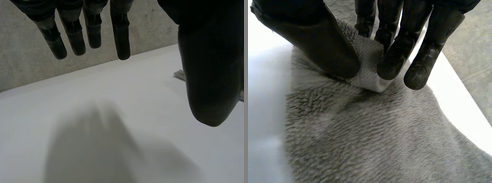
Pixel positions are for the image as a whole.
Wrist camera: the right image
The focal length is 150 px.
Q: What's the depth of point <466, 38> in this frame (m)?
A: About 0.572 m
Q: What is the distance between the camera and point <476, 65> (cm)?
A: About 54.7 cm
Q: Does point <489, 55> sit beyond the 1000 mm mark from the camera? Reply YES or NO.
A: NO
